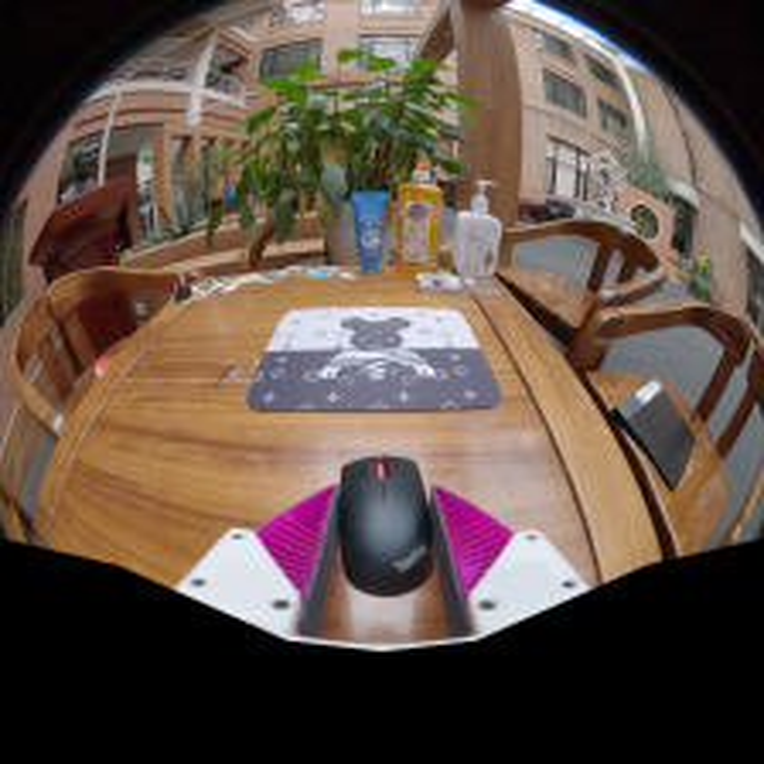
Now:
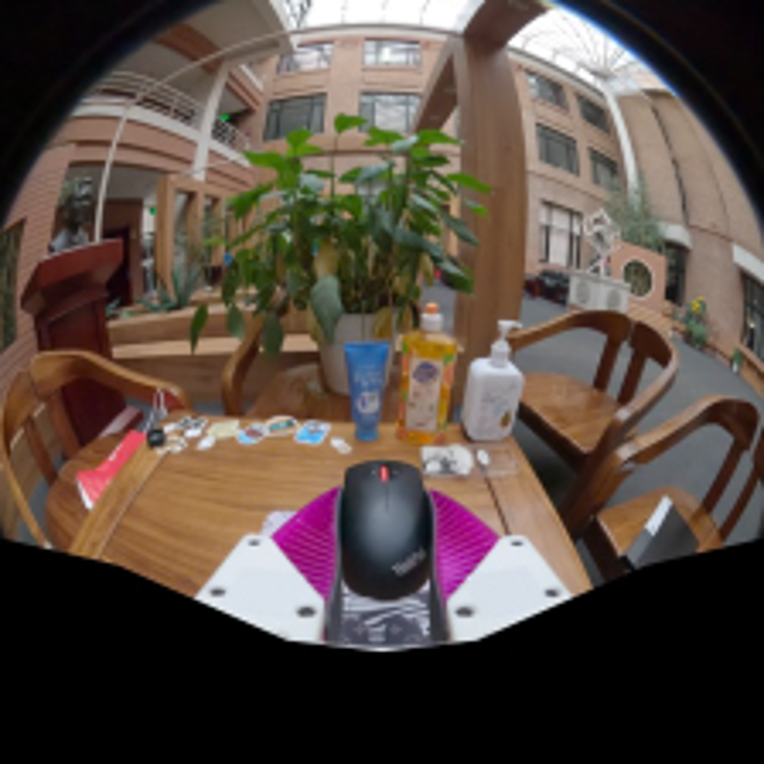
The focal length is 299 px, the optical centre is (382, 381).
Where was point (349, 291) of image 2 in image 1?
[353, 182]
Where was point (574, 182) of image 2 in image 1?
[582, 124]
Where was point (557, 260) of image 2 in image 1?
[563, 193]
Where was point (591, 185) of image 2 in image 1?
[599, 130]
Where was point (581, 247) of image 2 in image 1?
[588, 183]
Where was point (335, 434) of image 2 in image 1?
[344, 271]
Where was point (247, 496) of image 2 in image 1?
[267, 307]
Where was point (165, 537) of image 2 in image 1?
[189, 345]
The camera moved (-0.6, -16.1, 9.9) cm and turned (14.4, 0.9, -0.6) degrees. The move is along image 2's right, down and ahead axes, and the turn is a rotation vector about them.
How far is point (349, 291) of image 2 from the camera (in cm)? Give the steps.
In image 1: (353, 182)
Lens distortion: too large to triangulate
Estimated depth ≈ 84.4 cm
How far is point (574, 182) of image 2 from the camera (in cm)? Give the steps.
In image 1: (582, 124)
Lens distortion: too large to triangulate
Estimated depth ≈ 504.6 cm
